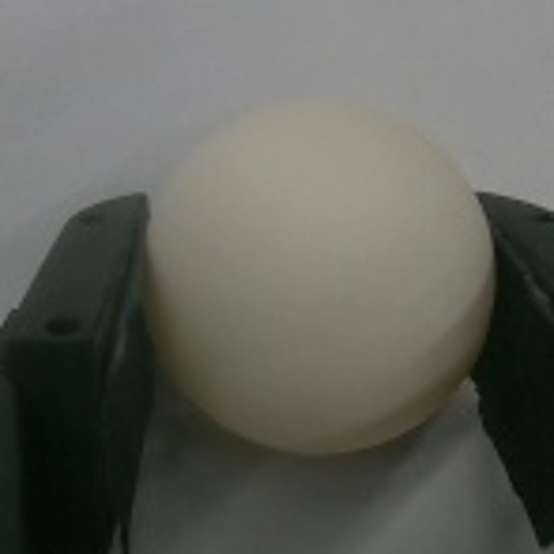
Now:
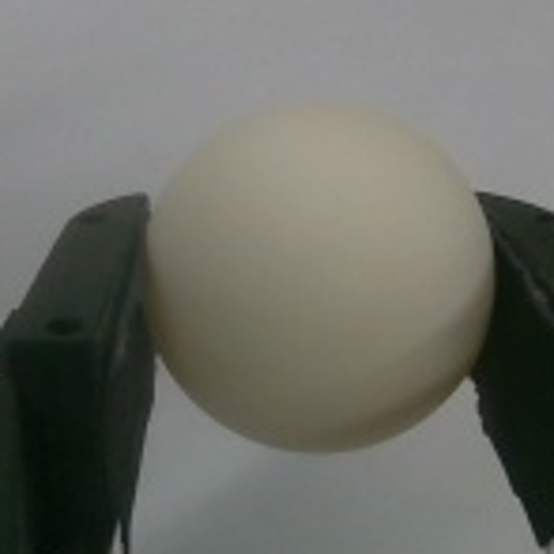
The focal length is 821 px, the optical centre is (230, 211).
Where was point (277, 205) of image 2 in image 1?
moved
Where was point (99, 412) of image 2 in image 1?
on the gripper
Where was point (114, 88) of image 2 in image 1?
out of view
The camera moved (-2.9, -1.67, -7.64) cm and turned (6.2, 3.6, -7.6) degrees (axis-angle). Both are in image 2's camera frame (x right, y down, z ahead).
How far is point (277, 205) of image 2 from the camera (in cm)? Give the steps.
Same point in image 1: it moved, so can't triangulate
Estimated depth: about 6.8 cm
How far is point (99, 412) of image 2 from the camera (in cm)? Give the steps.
Same point in image 1: it moves with the camera, so can't triangulate
Estimated depth: about 7.3 cm
